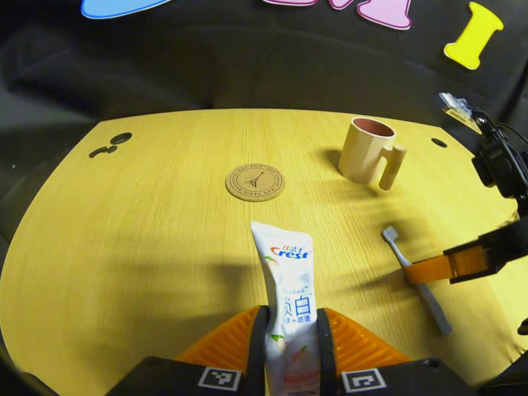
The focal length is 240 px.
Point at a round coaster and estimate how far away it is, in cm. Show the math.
Position in the image: (255, 183)
Edge pixels: (225, 182), (284, 182)
Size in pixels = 284 − 225 = 59 px
Physical size ≈ 9.0 cm
Depth = focal length × physical size / size in pixels = 240 × 9.0 / 59 = 36.6 cm
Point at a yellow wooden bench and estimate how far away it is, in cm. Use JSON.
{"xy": [117, 245], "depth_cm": 24.0}
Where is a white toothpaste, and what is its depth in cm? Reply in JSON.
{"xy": [290, 283], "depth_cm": 13.2}
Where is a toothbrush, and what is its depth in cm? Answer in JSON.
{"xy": [432, 306], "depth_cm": 23.6}
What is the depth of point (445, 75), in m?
0.47
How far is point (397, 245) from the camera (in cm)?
30.8
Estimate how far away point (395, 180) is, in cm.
41.7
